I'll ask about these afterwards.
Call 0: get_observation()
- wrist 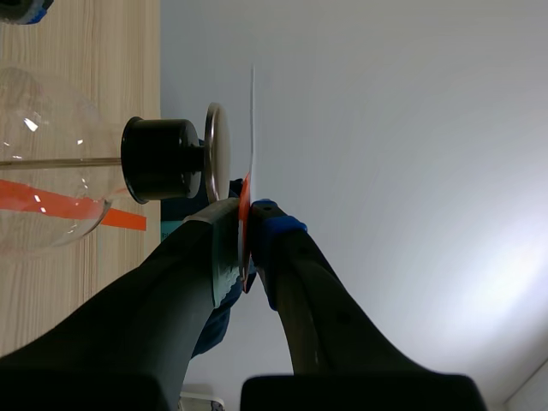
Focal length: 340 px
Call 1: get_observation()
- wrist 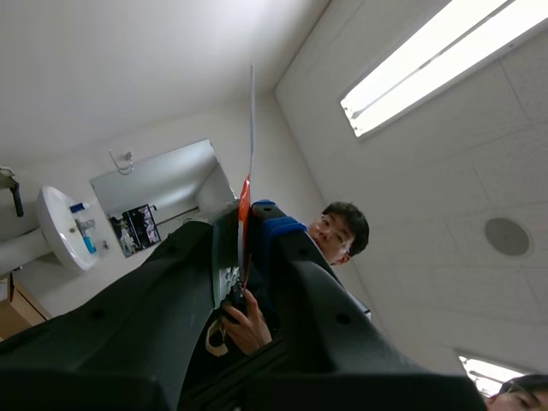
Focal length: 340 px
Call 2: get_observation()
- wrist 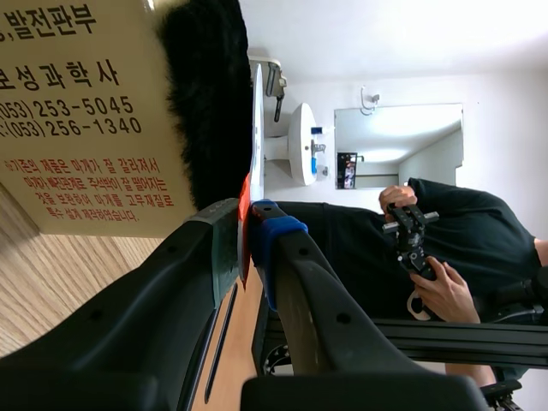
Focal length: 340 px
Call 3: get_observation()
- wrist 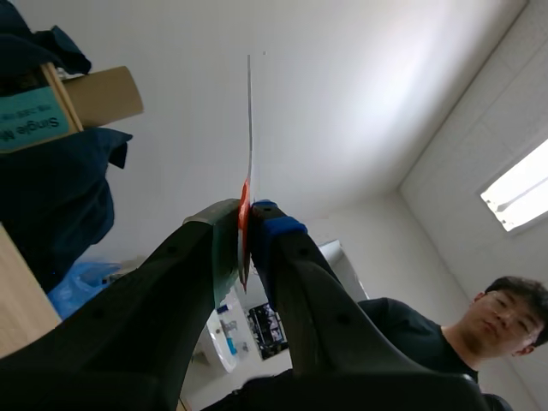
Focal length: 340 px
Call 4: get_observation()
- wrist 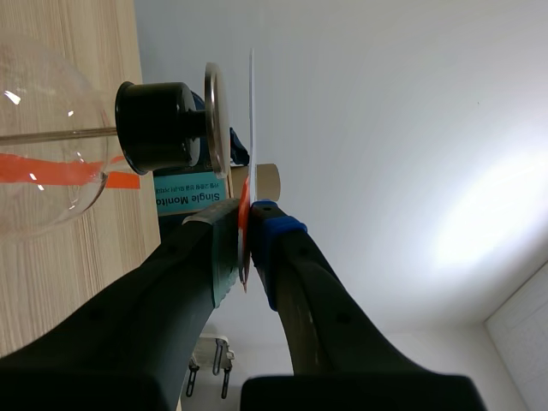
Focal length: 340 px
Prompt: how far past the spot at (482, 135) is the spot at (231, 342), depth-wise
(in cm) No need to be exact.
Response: approx. 103 cm

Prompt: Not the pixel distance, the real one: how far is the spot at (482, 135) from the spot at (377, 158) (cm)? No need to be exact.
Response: approx. 36 cm

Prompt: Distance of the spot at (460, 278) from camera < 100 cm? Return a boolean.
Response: false

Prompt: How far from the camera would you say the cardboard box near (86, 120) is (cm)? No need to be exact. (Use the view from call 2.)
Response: approx. 12 cm

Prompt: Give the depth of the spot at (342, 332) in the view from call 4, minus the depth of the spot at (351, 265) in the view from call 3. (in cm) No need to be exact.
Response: -227 cm

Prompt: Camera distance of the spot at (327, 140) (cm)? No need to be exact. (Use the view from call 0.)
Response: approx. 101 cm

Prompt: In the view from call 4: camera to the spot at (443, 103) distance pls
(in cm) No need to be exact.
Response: approx. 104 cm

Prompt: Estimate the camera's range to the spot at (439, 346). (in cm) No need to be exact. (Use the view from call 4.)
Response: approx. 221 cm

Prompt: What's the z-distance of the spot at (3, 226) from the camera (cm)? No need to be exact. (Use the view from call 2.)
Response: approx. 17 cm

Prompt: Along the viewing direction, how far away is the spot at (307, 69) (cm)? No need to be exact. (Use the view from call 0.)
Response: approx. 90 cm

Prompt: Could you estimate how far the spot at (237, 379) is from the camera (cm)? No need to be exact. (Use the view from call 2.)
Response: approx. 55 cm

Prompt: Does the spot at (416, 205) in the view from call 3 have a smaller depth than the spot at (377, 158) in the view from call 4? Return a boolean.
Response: false

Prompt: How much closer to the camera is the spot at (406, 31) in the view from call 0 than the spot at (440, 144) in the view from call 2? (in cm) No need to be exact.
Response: 151 cm

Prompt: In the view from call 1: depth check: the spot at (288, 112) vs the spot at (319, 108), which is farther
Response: the spot at (288, 112)

